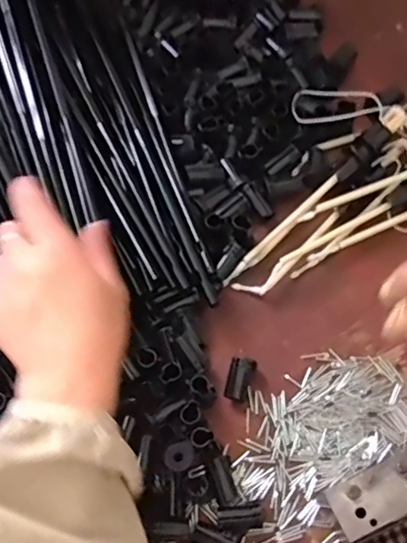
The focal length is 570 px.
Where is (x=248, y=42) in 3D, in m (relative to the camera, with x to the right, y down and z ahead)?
(0.048, -0.223, 0.625)

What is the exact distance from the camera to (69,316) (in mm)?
334

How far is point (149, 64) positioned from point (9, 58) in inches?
5.44

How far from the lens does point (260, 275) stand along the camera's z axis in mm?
520

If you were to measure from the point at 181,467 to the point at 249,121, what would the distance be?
0.332 m

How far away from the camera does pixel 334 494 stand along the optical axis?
0.388 m

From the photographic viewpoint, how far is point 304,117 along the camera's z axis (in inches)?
22.61

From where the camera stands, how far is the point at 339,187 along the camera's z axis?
532 millimetres

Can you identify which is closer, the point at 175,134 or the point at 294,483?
the point at 294,483

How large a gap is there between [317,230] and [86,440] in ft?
1.012

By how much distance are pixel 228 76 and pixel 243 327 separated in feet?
0.859

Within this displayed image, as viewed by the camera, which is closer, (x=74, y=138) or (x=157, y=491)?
(x=157, y=491)

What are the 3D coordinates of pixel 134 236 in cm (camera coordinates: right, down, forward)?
(-5.6, -2.5, 49.2)

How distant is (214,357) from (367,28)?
1.345ft

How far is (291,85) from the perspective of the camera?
1.936 ft

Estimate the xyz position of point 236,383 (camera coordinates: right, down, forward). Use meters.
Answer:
(0.027, 0.093, 0.460)

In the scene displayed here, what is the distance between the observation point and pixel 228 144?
1.868ft

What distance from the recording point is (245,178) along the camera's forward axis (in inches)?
21.66

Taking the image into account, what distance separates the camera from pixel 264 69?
0.610 meters

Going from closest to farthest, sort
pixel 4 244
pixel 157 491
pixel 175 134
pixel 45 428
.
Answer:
pixel 45 428 < pixel 4 244 < pixel 157 491 < pixel 175 134

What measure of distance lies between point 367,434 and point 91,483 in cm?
23.7

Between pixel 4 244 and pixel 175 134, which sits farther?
pixel 175 134

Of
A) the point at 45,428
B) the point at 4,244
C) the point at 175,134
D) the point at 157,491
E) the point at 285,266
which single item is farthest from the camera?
the point at 175,134
